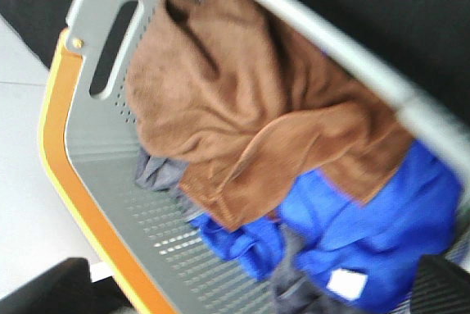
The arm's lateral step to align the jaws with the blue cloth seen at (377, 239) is 102 millimetres right.
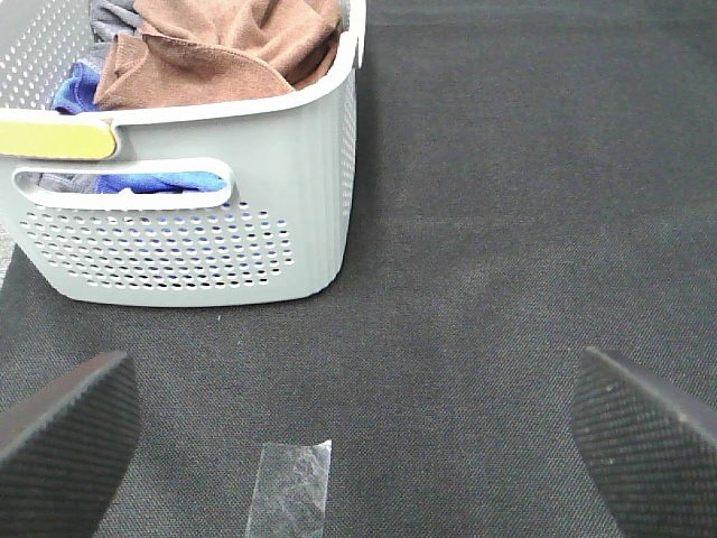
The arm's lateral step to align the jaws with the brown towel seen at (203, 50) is 115 millimetres left.
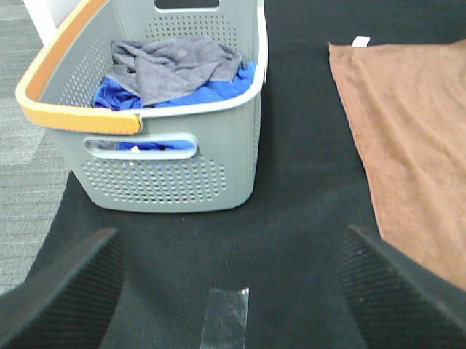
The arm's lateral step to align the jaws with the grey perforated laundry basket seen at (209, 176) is 22 millimetres left.
